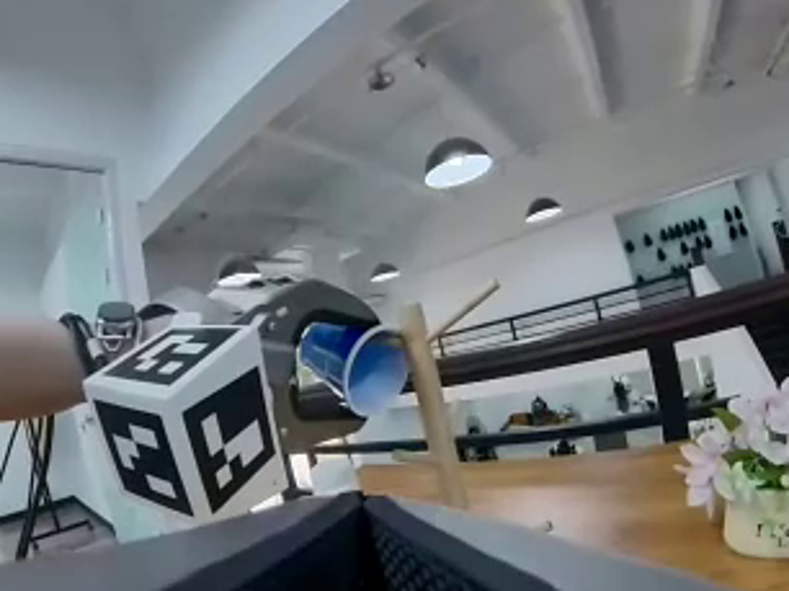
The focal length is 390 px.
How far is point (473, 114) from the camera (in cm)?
445.2
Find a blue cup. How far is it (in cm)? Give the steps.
Pixel: (359, 365)
Edge pixels: (349, 408), (353, 326)
Apparent size = sqrt((353 - 349)**2 + (408 - 326)**2) = 82 px
Actual size ~ 6.0 cm
Depth = focal length * actual size / apparent size = 390 * 6.0 / 82 = 28.5 cm
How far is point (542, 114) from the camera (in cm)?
489.3
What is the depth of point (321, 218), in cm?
615.0
